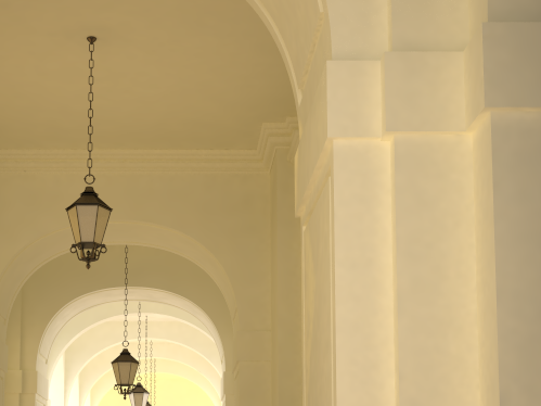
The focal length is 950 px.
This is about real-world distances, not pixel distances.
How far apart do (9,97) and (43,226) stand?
2290 millimetres

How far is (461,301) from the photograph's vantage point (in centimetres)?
496

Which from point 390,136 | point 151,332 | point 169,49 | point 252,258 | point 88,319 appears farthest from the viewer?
point 151,332

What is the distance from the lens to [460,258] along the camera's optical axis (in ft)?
16.5

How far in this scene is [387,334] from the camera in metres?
4.98

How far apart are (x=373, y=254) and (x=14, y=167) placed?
9722 millimetres

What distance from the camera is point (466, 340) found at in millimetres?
4898

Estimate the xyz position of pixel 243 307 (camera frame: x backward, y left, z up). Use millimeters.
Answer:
(-13579, 376, -1476)

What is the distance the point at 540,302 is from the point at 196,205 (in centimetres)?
958

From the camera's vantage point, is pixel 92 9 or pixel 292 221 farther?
pixel 292 221

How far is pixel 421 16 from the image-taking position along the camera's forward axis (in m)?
5.39

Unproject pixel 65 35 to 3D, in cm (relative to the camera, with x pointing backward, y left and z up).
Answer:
(-1061, 222, 178)

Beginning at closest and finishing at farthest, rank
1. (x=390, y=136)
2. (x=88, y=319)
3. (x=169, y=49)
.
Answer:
(x=390, y=136)
(x=169, y=49)
(x=88, y=319)

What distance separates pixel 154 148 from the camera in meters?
13.9

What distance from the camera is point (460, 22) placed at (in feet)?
17.7

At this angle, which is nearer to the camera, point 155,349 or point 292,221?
point 292,221

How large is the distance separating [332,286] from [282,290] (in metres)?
7.59

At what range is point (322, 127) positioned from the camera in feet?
17.8

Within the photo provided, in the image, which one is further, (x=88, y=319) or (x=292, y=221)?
(x=88, y=319)

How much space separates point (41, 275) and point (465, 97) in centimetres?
1396

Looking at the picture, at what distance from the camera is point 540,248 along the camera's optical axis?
15.6ft

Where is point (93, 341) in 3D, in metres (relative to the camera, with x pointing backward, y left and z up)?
(-26.66, 5.02, -3.87)

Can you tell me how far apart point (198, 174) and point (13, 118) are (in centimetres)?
282
